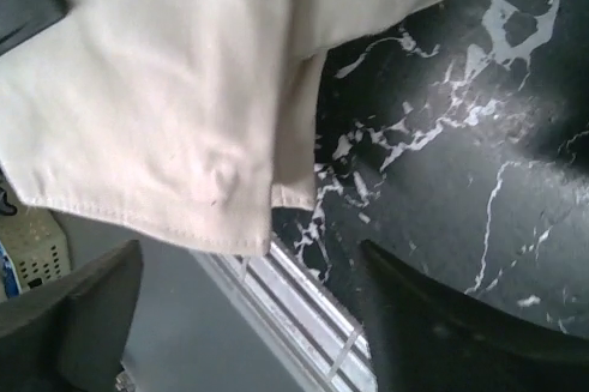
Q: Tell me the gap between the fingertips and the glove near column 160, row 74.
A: My estimate: 6.5 cm.
